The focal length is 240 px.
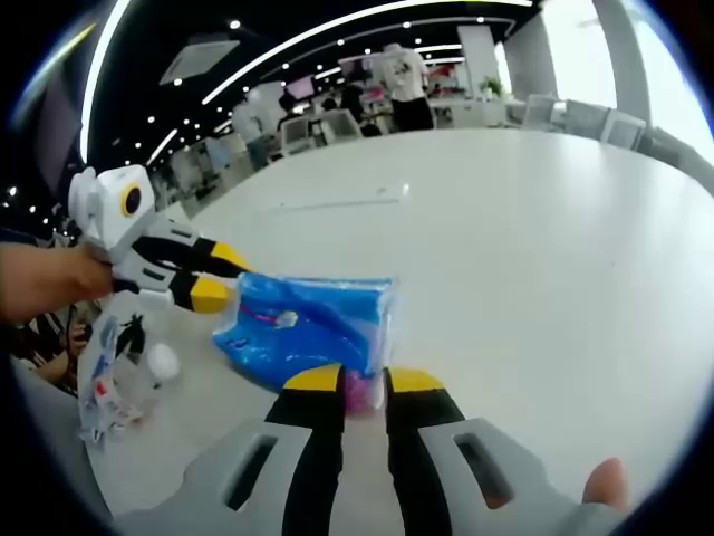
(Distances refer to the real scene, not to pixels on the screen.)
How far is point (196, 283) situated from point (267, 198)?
0.403 metres

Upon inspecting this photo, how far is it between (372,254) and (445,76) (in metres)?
5.559

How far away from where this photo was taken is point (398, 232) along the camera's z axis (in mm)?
247

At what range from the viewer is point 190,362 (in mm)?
168

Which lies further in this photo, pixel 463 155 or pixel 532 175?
pixel 463 155

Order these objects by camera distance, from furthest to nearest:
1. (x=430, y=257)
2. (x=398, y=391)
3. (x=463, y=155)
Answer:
(x=463, y=155)
(x=430, y=257)
(x=398, y=391)

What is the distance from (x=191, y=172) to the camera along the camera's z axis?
3.747m

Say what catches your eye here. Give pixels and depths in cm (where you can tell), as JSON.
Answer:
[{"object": "clear plastic bag", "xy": [112, 374]}, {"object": "white table", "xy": [536, 246], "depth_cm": 17.5}, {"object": "pack", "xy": [306, 318], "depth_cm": 14.0}]

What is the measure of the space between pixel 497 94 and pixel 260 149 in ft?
10.848

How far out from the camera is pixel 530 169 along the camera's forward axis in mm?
312

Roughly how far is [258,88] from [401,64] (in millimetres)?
3399

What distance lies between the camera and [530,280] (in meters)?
0.149

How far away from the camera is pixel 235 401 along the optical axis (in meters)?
0.131

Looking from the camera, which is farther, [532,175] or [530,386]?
[532,175]

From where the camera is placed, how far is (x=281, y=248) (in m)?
0.289

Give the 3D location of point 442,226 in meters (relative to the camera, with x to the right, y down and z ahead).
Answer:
(0.085, -0.039, 0.236)

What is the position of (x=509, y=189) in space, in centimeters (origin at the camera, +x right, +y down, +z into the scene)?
(20.3, -10.2, 26.9)

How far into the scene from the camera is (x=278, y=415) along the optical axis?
65 millimetres
